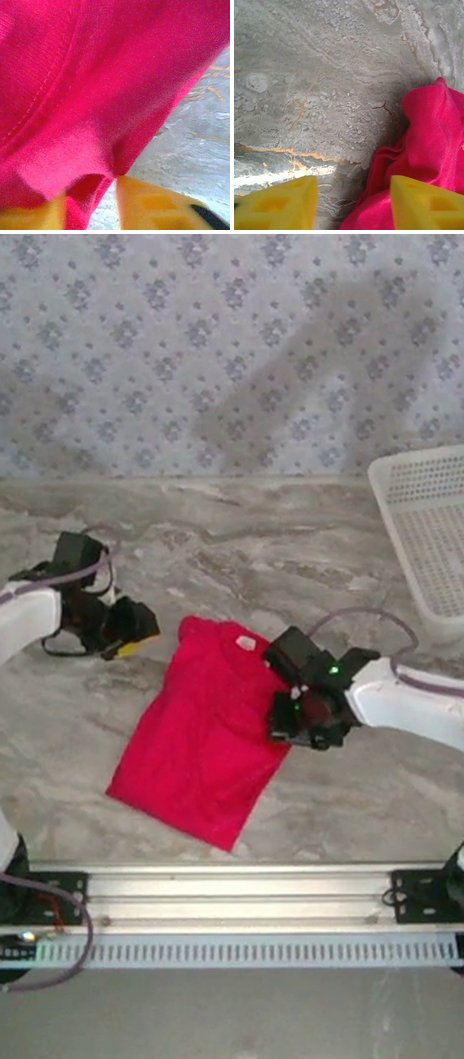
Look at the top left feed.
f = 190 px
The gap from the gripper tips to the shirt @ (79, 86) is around 4.9 centimetres.
